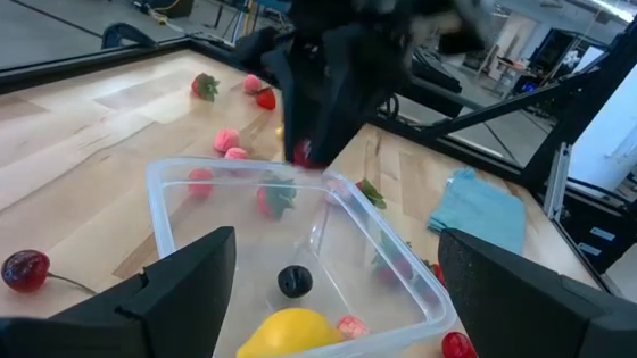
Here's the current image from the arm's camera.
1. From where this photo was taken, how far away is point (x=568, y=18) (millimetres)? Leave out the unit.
3535
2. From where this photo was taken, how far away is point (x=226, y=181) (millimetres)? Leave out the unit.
286
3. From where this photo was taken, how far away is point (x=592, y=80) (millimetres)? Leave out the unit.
647
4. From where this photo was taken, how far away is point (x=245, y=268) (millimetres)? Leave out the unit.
300
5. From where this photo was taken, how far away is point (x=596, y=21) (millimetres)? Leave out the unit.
3446
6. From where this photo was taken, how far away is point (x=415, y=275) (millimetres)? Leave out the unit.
250
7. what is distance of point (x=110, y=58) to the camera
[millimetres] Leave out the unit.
536
